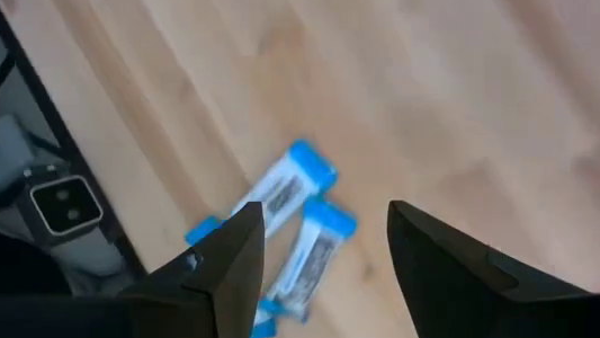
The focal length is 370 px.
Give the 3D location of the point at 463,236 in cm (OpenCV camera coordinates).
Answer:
(3.7, 1.5, 8.3)

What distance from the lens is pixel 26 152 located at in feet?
1.089

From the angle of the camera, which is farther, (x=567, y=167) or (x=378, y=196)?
(x=378, y=196)

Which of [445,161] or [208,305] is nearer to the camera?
[208,305]

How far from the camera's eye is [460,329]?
0.071 meters

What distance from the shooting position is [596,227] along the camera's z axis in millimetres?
173

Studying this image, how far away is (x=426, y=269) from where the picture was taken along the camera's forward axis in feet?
0.278

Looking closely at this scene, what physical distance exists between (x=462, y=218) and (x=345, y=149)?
75 millimetres

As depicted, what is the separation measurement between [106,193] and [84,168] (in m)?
0.030

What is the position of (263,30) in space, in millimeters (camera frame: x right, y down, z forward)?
(-22, -85, 224)

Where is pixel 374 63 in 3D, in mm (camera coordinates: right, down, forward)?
(41, -58, 200)

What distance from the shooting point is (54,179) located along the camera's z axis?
0.968 ft

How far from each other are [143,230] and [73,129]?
0.362 feet

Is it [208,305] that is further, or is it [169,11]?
[169,11]

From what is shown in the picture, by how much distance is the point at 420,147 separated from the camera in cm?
20.0

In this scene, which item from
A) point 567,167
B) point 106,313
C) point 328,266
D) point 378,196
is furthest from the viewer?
point 328,266

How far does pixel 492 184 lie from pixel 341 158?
8.2cm

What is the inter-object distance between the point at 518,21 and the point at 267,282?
217 millimetres

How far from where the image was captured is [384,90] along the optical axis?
0.661ft

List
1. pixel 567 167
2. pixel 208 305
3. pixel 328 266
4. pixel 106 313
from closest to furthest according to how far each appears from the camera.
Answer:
pixel 106 313
pixel 208 305
pixel 567 167
pixel 328 266

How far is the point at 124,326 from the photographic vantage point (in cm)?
3.5

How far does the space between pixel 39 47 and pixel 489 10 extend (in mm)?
352

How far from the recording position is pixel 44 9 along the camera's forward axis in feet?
0.999
